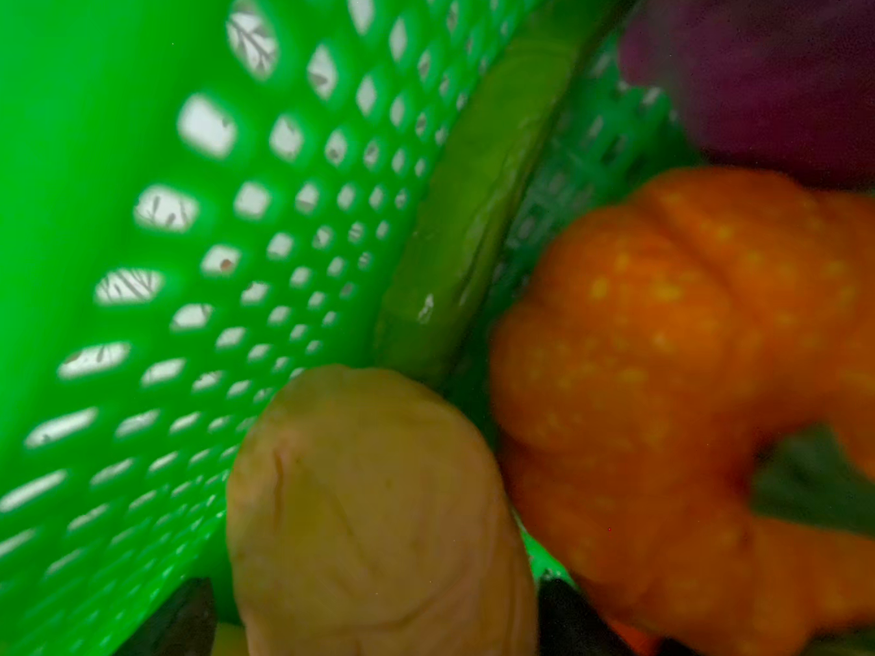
Fingertips to the potato at (383,582): how far, in centimetres? A rough figure will do. Spell it out.
three centimetres
